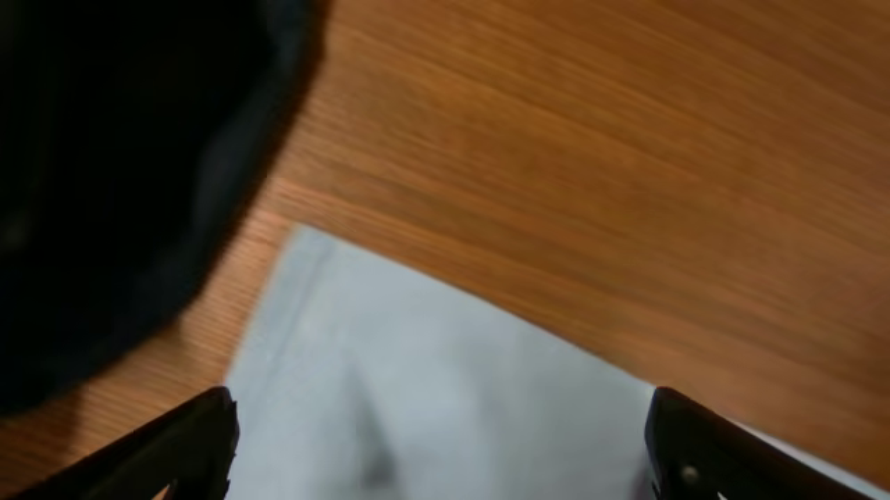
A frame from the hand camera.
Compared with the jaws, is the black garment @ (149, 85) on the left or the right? left
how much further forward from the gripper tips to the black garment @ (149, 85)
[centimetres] 7.7
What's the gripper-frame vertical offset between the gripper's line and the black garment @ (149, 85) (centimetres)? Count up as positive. 5.7
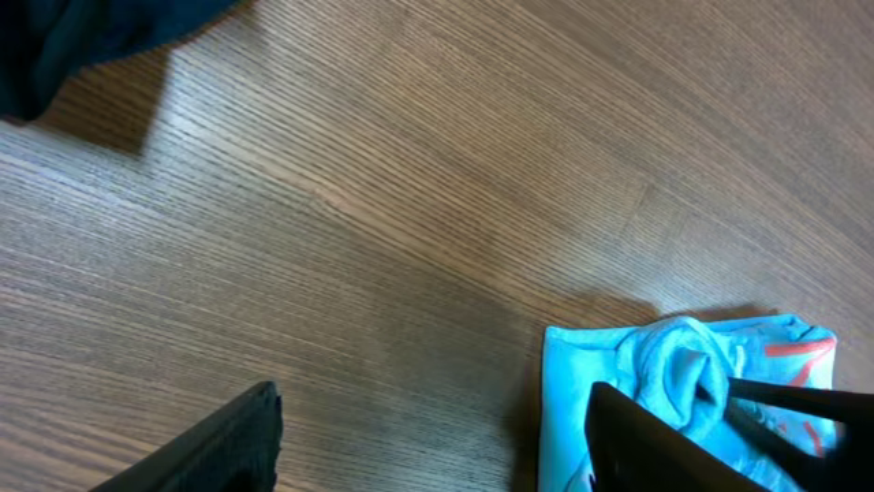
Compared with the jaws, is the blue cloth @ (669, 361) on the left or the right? right
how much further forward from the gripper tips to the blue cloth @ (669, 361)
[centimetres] 13.2
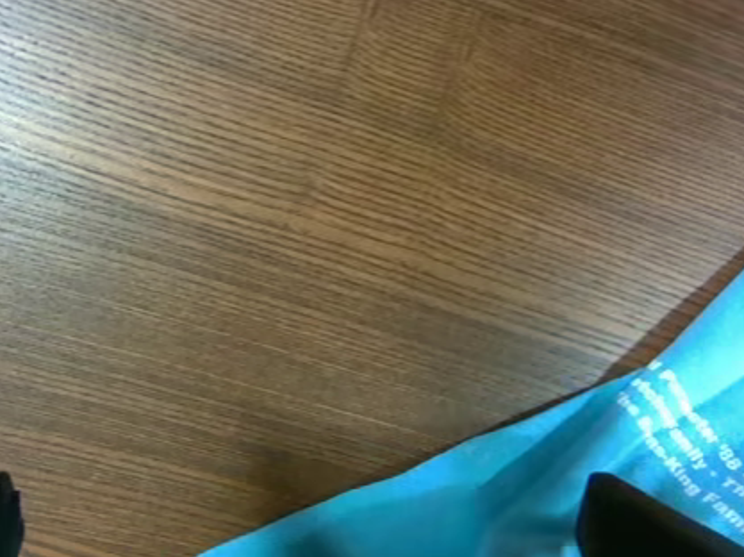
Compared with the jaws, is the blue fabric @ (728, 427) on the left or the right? right
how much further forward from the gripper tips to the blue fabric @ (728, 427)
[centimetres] 10.4
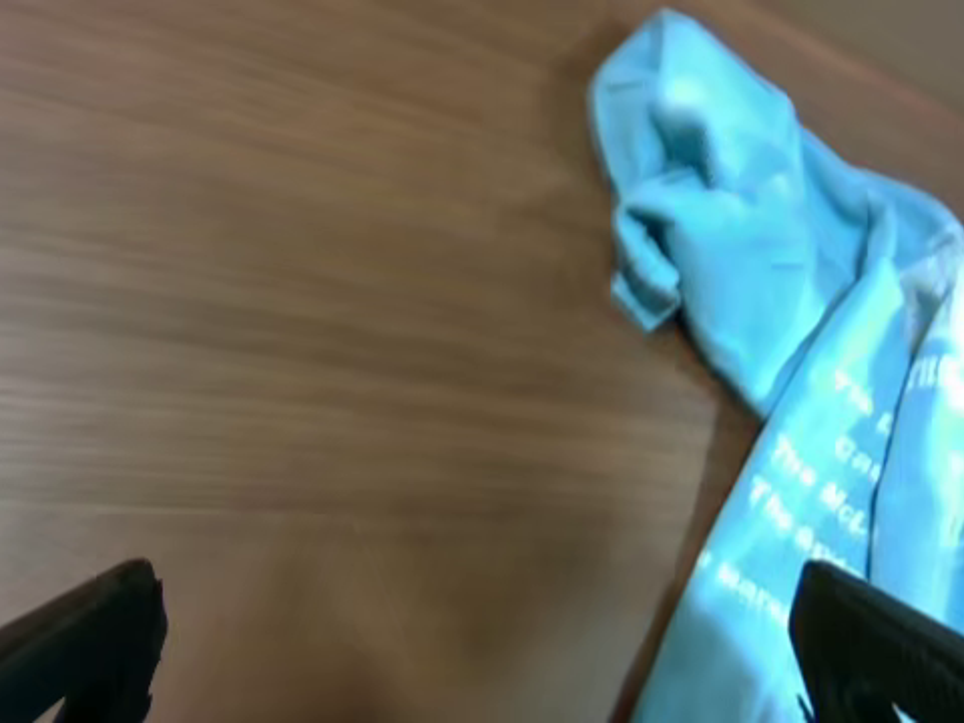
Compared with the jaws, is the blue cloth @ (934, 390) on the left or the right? right
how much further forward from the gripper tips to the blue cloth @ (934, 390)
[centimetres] 15.0
